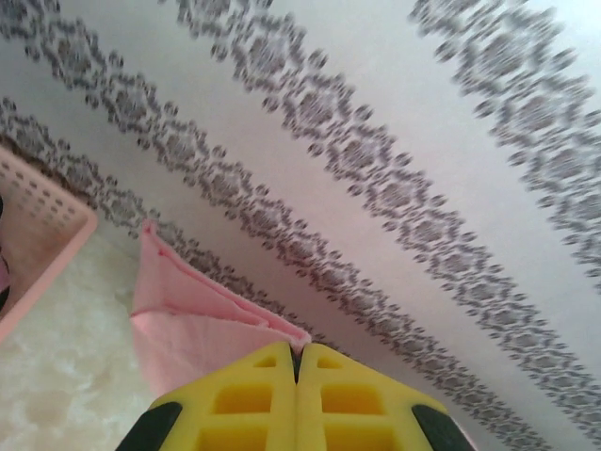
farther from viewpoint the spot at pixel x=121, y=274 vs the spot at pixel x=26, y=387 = spot at pixel x=121, y=274
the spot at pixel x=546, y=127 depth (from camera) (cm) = 30.6
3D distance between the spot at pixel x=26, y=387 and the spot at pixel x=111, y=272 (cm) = 15.5
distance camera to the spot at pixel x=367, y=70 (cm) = 29.9
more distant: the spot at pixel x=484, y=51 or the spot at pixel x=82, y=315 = spot at pixel x=82, y=315
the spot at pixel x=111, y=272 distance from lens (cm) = 47.4
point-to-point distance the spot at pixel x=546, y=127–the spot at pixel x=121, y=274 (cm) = 49.6
